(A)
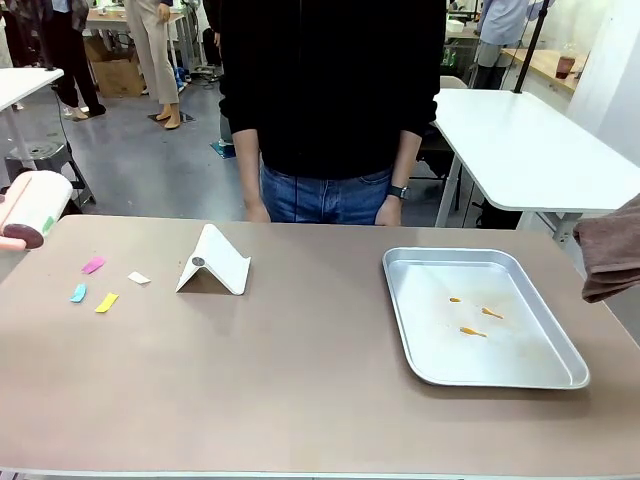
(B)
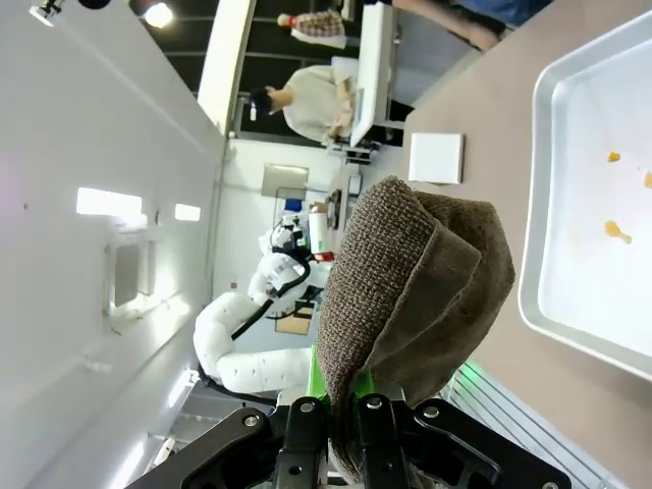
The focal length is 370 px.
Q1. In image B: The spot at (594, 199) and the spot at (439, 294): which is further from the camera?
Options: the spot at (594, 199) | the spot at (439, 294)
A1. the spot at (594, 199)

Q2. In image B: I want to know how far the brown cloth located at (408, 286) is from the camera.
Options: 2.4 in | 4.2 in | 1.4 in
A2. 4.2 in

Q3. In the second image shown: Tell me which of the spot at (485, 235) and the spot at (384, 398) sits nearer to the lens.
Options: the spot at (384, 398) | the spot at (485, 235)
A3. the spot at (384, 398)

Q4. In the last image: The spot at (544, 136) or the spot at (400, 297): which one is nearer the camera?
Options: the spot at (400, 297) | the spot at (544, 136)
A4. the spot at (400, 297)

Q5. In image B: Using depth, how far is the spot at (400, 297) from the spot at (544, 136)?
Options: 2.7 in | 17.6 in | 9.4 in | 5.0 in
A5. 17.6 in

